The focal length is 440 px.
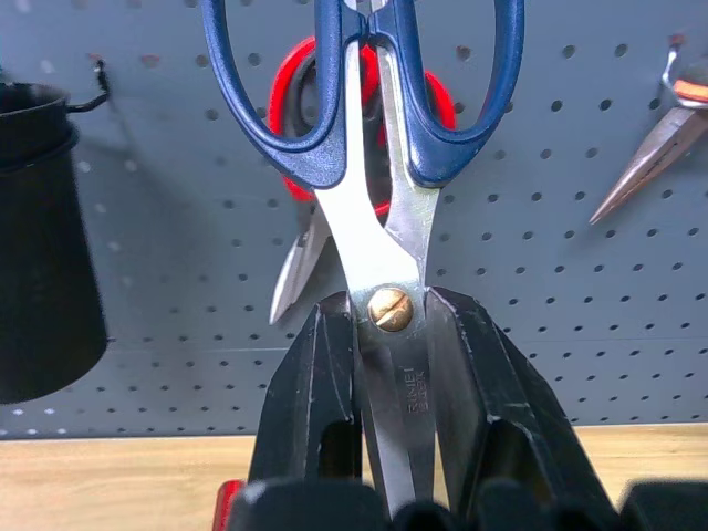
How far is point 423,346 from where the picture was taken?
0.100 m

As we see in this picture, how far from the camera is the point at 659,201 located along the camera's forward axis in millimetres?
239

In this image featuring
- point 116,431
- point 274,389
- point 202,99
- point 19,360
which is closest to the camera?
point 274,389

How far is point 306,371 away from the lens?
0.071 meters

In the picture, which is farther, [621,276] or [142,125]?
[621,276]

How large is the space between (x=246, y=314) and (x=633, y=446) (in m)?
0.306

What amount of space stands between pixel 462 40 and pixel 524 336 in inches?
7.61

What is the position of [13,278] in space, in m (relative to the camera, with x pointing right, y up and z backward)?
(-0.126, -0.004, -0.159)

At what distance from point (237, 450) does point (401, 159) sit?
12.17 inches

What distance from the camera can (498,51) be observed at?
0.345 feet

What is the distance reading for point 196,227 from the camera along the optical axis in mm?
248

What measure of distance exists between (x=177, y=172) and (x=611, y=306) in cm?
27.8

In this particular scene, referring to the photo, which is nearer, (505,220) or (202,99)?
(202,99)

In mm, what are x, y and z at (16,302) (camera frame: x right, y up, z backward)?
(-129, -13, -164)

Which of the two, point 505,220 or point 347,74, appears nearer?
point 347,74

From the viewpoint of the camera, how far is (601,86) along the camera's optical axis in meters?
0.207

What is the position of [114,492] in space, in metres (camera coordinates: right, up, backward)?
(-0.175, -0.166, -0.316)

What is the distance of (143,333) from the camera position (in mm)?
295

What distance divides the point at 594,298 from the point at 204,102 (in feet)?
0.846

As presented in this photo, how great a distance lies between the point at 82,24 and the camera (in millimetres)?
194

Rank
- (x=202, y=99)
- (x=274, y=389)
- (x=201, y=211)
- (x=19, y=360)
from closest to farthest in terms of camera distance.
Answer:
(x=274, y=389) < (x=19, y=360) < (x=202, y=99) < (x=201, y=211)

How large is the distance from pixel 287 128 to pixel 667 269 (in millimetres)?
243

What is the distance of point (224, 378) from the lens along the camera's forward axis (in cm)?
32.0
